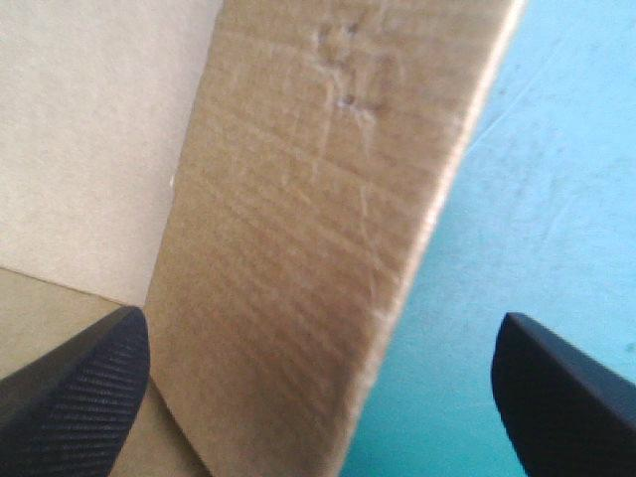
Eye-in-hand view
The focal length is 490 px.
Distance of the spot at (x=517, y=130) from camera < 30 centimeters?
Yes.
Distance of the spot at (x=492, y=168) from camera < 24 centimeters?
Yes.
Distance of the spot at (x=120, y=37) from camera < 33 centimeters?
Yes.
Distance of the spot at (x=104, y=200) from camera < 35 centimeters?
Yes.
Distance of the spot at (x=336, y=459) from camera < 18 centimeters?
Yes.
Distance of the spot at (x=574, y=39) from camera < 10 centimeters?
No.
